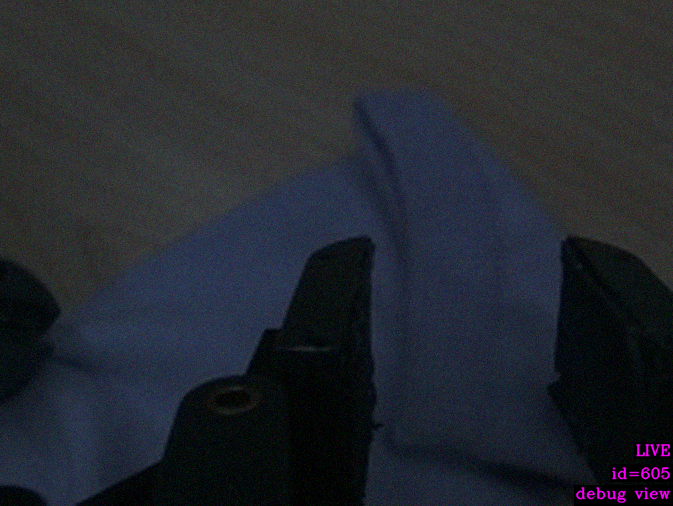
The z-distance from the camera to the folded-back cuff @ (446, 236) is 10.9 centimetres.
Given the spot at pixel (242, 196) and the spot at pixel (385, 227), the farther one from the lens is the spot at pixel (242, 196).
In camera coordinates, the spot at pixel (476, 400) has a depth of 10.4 centimetres.
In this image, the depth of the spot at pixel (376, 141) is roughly 12.6 centimetres.
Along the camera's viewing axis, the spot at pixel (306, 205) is 13.0 centimetres out.
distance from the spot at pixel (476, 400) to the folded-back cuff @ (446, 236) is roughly 2.7 centimetres
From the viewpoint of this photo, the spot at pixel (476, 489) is 11.1 centimetres away.
